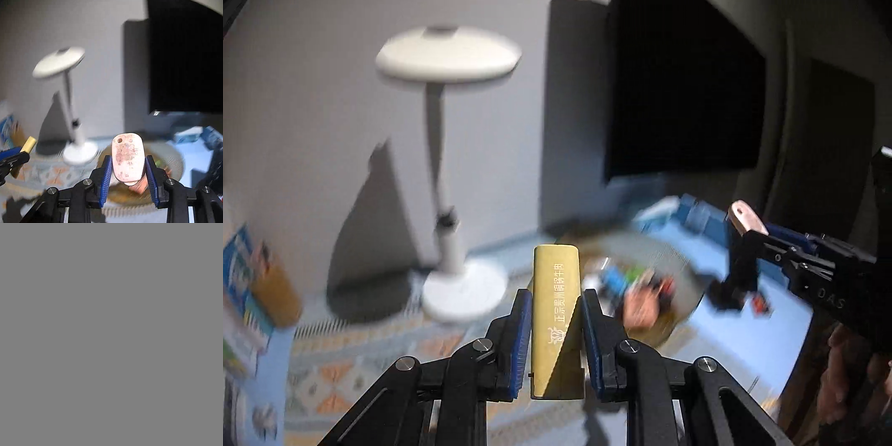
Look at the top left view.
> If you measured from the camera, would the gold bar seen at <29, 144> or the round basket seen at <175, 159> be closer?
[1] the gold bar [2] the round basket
[1] the gold bar
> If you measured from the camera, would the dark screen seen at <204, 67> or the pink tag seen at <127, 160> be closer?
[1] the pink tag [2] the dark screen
[1] the pink tag
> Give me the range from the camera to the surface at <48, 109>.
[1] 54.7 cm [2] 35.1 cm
[1] 54.7 cm
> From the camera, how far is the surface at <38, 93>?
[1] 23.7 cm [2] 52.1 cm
[2] 52.1 cm
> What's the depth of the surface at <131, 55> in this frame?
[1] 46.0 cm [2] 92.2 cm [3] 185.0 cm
[1] 46.0 cm
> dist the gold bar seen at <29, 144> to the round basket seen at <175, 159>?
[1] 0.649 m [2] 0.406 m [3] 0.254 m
[2] 0.406 m
